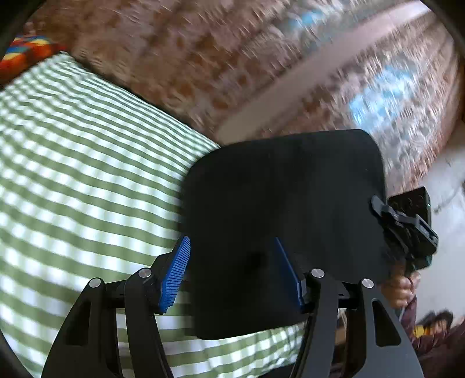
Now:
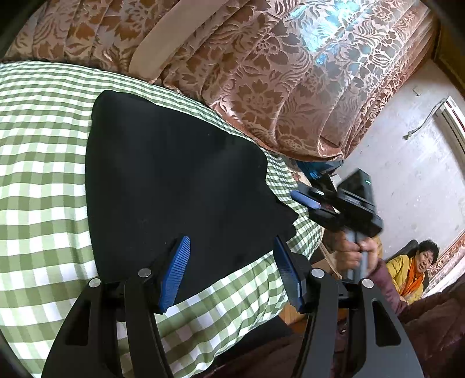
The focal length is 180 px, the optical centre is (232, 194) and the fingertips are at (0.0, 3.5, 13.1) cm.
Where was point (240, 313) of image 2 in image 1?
[264, 357]
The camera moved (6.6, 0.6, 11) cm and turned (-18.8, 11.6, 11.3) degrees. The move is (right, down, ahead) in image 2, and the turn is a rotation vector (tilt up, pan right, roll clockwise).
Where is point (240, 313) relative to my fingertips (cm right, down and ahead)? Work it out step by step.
In image 1: (264, 357)
Lens distortion: too large to triangulate
Depth by eye ≈ 18.7 cm
Right of the camera ≈ 1.0 cm
Down from the camera ≈ 14.8 cm
Offset = (right, down, depth) - fingertips = (1.0, 14.8, 18.7) - (0.0, 3.5, 13.1) = (1.0, 11.3, 5.6) cm
Would the fingertips close on that exact spot? no
